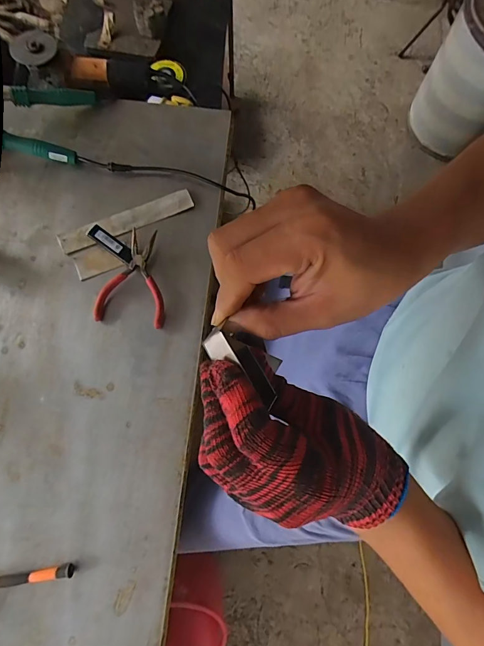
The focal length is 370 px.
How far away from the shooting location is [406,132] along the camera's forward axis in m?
1.61

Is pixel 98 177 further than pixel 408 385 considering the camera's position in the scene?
Yes

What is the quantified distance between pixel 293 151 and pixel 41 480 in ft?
4.95

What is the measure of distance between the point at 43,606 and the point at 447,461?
491 millimetres

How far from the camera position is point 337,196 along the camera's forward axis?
155.0cm

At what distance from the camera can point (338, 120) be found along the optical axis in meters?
1.63

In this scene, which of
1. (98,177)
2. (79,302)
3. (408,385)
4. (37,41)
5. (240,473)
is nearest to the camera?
(240,473)

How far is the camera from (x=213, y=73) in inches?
45.19

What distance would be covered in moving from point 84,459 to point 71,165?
46.5cm

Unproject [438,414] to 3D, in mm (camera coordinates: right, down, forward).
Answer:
(163, 75, 300)

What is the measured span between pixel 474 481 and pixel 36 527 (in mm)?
500

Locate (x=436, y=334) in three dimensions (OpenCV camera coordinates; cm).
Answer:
(17.7, 1.0, 32.9)

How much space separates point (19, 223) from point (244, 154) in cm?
115.2

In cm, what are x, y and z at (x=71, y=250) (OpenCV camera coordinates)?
(-26.5, -11.3, 58.4)

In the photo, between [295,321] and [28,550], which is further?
[28,550]

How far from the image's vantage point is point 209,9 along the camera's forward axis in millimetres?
959

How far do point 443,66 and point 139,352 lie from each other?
146.8 centimetres

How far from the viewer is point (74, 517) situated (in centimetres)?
47.8

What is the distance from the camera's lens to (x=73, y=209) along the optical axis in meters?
0.61

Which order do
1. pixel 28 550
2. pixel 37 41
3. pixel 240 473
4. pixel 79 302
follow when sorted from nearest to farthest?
1. pixel 240 473
2. pixel 28 550
3. pixel 79 302
4. pixel 37 41

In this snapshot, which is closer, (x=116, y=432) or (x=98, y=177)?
(x=116, y=432)

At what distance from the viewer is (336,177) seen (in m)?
1.54

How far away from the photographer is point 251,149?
5.082 feet
